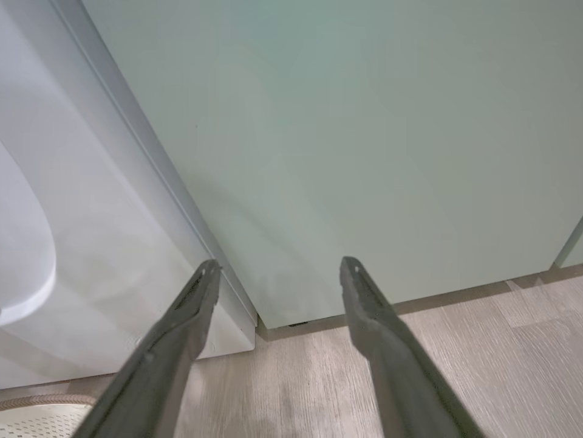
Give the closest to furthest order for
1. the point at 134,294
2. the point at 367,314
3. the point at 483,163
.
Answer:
the point at 367,314, the point at 483,163, the point at 134,294

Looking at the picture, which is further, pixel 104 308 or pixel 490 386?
pixel 490 386

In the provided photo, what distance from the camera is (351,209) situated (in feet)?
0.957

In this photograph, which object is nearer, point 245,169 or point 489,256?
point 245,169

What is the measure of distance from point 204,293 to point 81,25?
19.2 centimetres

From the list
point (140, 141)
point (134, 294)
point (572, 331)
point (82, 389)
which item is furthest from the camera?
point (82, 389)

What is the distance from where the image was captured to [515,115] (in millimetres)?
244

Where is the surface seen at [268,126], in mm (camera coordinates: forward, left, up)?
(221, 18, 68)

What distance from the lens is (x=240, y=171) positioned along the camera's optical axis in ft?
0.804

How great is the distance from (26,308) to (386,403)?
45.2 cm

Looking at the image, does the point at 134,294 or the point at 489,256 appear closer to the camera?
the point at 134,294

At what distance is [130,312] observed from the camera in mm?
363

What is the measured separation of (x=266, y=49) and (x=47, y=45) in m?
0.133

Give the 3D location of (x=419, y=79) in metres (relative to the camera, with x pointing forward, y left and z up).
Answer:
(0.213, -0.091, 0.098)

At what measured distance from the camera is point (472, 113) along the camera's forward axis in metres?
0.237

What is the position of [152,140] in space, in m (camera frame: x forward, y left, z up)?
(0.227, 0.109, 0.061)

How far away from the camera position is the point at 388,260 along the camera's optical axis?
0.357 metres

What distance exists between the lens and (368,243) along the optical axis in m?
0.330

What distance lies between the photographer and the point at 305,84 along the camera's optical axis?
0.669 ft

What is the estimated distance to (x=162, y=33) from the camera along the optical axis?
0.562ft

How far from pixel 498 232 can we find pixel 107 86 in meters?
0.410

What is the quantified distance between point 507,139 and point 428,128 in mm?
78

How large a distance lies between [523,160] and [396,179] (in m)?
0.121
